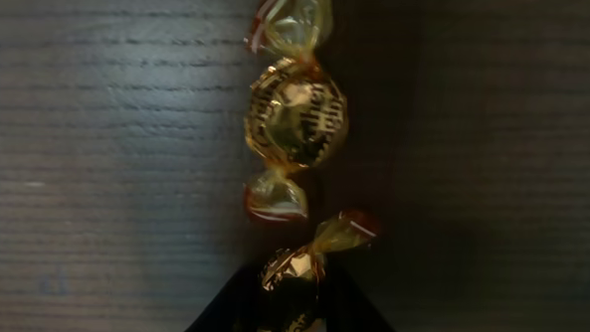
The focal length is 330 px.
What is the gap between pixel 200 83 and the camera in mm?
82

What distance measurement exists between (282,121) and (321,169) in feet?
0.08

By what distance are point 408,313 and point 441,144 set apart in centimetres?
5.5

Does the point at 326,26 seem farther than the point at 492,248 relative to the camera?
No

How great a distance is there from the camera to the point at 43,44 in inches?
3.12

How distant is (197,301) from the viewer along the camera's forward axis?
10.0 centimetres

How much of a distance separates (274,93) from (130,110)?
4.1 cm

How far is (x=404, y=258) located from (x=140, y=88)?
0.09 meters

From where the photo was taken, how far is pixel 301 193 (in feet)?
0.25

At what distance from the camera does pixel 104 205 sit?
9.1 cm

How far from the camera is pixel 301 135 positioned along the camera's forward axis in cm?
6.9

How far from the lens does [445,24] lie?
78 millimetres

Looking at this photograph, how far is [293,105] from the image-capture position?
2.65 inches

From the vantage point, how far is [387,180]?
0.09m

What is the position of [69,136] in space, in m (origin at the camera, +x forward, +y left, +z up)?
(0.086, 0.059, 0.008)

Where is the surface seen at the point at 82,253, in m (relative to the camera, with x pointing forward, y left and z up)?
(0.095, 0.062, -0.026)

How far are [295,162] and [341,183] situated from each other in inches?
0.90

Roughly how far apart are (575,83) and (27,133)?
14.3 cm

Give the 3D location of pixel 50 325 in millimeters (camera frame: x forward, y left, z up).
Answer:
(103, 77, -50)
